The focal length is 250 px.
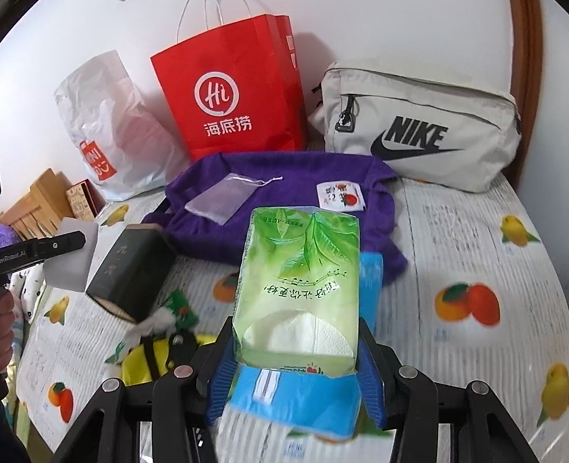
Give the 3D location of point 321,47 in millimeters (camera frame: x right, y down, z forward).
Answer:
(67, -363, 398)

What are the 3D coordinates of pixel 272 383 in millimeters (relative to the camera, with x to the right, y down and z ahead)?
(-9, 101, 149)

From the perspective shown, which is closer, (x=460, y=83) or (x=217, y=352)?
(x=217, y=352)

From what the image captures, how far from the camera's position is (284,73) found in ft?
1.165

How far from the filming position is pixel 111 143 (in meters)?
0.375

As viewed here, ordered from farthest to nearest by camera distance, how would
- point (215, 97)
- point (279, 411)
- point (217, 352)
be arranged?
point (215, 97), point (279, 411), point (217, 352)

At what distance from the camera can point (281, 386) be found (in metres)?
0.146

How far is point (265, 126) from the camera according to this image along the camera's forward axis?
40.7 cm

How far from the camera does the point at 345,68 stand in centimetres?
33.9

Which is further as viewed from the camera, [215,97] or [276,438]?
[215,97]

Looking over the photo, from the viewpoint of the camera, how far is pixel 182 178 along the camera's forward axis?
434 millimetres

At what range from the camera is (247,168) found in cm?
44.7

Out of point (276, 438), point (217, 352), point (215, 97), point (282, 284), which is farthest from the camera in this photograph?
point (215, 97)

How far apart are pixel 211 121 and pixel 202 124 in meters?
0.021

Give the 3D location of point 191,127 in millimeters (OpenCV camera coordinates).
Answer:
(-179, -204, 440)

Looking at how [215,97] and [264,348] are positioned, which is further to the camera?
[215,97]

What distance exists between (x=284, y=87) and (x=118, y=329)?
42.9cm

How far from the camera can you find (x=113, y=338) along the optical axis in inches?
10.29

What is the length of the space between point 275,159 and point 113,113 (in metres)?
0.322

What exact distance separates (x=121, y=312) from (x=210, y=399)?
0.259m

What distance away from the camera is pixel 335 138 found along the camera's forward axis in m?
0.391

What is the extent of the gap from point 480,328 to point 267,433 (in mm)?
229

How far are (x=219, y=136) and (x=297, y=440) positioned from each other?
1.541ft
